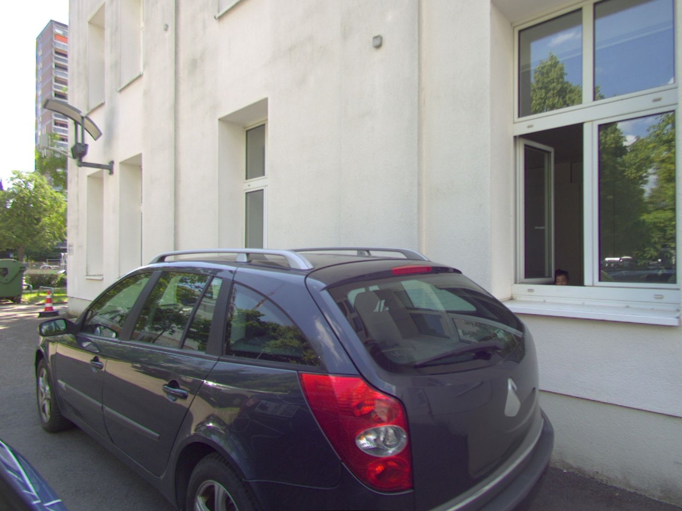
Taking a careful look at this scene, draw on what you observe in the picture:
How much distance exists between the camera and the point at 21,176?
173 feet

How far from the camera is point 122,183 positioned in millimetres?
8504

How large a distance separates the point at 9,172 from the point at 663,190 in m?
68.2

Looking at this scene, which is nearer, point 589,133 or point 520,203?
point 589,133

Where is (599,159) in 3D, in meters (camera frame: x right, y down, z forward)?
(1.87, -0.68, 3.01)

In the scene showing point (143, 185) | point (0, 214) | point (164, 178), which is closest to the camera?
point (164, 178)

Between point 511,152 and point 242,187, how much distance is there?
3.97 m

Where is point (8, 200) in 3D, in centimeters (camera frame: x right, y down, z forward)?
(-4044, -646, 5306)

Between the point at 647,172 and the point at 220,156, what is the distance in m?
6.62

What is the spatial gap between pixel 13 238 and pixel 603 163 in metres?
66.3

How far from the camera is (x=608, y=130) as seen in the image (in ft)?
9.64

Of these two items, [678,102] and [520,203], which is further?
[520,203]

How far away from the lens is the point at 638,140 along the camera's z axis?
629 cm

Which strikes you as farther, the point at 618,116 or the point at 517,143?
the point at 517,143

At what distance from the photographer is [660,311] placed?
2.73 metres

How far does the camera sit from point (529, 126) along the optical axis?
3387 millimetres

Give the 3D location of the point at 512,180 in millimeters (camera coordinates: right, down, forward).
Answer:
(1362, -579, 3325)

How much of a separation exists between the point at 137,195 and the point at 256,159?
12.1 ft

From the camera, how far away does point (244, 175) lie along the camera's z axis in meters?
6.16

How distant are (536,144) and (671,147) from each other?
465 centimetres

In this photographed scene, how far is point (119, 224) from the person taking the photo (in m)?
8.49

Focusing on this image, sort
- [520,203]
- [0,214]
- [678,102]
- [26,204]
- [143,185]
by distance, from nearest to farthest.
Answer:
[678,102]
[520,203]
[143,185]
[0,214]
[26,204]

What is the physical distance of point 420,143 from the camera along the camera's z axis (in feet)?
11.5
